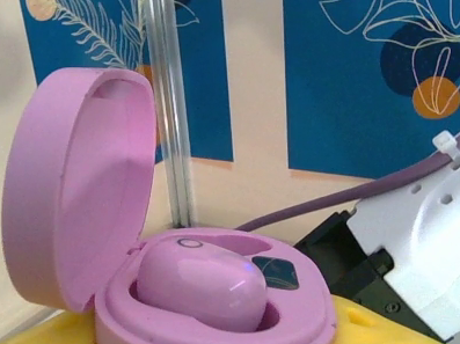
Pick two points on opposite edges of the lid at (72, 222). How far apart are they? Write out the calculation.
Actual size ≈ 3.6 cm
Opposite edges: (60, 308), (94, 68)
Size in the image = sqrt((94 - 60)^2 + (308 - 68)^2) = 242 px
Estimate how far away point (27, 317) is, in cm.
66.8
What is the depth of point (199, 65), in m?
0.837
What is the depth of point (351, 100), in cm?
70.4
